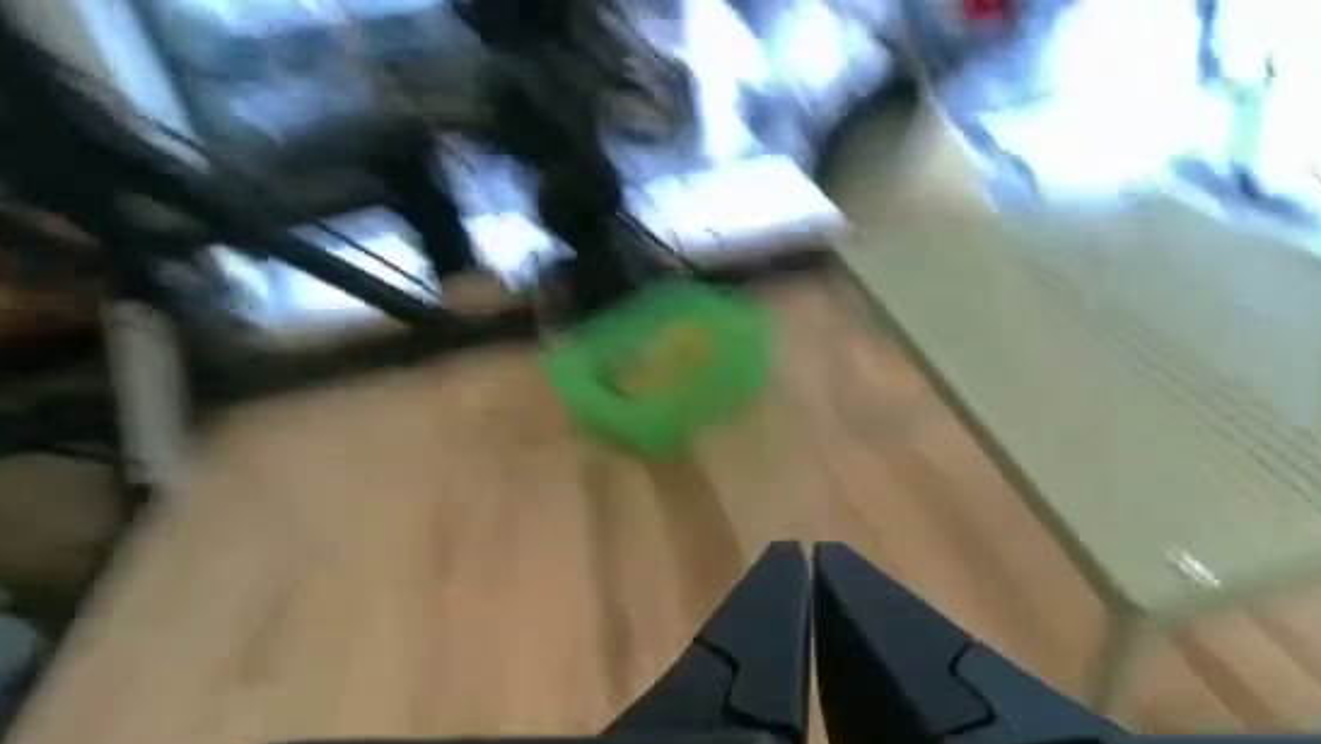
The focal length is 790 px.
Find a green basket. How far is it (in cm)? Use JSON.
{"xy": [648, 423], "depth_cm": 53.2}
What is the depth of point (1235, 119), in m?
2.976
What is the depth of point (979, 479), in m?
0.507
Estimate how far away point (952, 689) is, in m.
0.065
